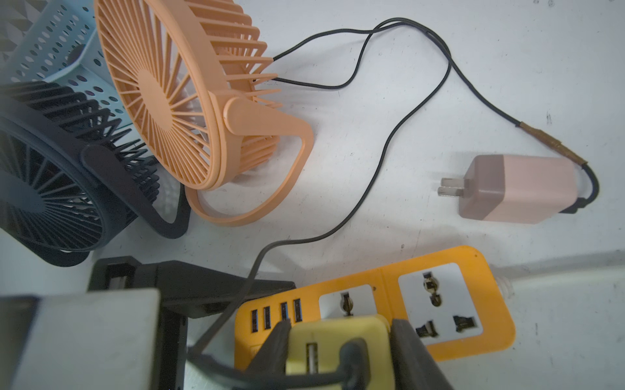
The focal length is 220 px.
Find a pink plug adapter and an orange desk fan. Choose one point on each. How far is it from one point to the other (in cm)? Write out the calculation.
Pink plug adapter: pixel (518, 188), depth ≈ 12.1 cm
Orange desk fan: pixel (169, 94), depth ≈ 13.9 cm
Gap in the image plane ≈ 21.4 cm
Depth gap = 13.9 - 12.1 = 1.8 cm
Distance = sqrt(gap in the image plane^2 + depth gap^2) = sqrt(21.4^2 + 1.8^2) = 21.5 cm
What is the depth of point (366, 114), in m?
0.207
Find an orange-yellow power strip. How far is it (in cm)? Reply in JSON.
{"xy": [389, 275], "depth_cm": 13.1}
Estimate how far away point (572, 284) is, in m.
0.126
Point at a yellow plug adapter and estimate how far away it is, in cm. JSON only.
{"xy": [338, 338], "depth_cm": 7.9}
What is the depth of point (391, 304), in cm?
12.6
